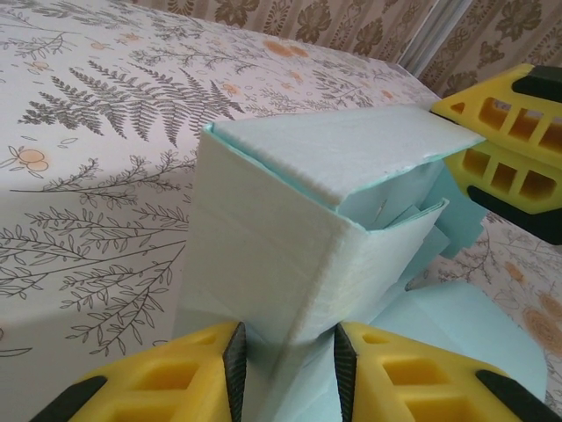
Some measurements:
> Looking at the wrist camera feed, what's the up/down separation between the paper box at column 313, row 215 and the gripper's pointing line? (in m) Round it. Count up as positive.
0.04
